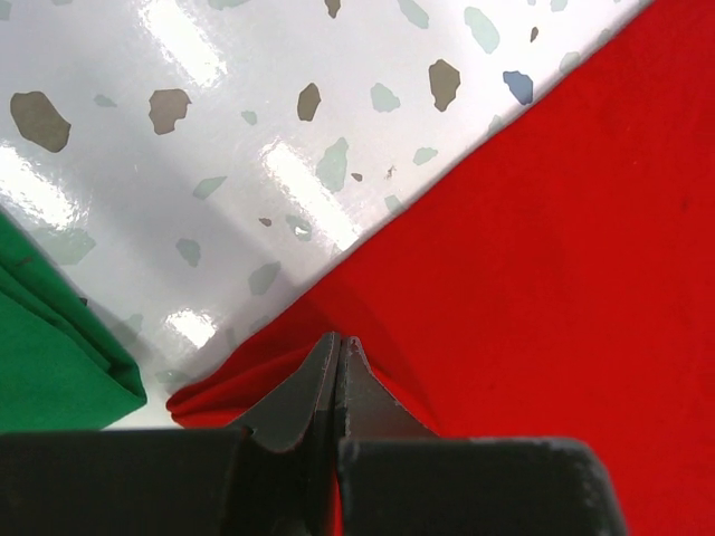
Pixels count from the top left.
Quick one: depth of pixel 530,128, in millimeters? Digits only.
199
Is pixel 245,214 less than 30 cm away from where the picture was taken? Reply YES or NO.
YES
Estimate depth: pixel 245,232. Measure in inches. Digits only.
7
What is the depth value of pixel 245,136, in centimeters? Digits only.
16
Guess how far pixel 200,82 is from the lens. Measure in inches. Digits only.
6
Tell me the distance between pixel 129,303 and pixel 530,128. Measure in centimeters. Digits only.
19
